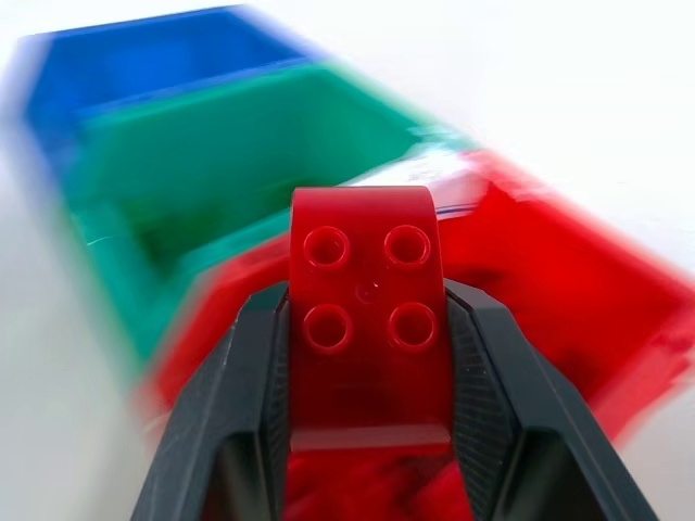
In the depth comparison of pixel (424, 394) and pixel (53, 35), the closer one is pixel (424, 394).
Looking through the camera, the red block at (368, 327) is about 3 in away.
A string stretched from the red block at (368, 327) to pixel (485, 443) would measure 1 in.
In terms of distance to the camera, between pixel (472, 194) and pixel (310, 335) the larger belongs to pixel (472, 194).
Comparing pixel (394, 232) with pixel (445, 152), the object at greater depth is pixel (445, 152).
